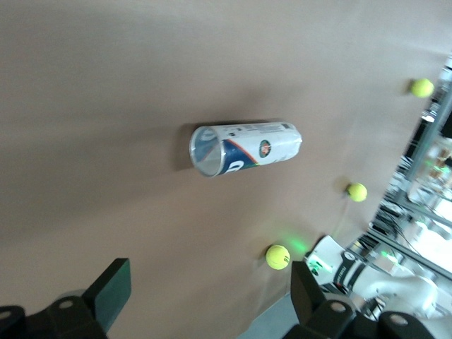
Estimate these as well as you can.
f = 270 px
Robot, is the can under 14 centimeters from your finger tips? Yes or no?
no
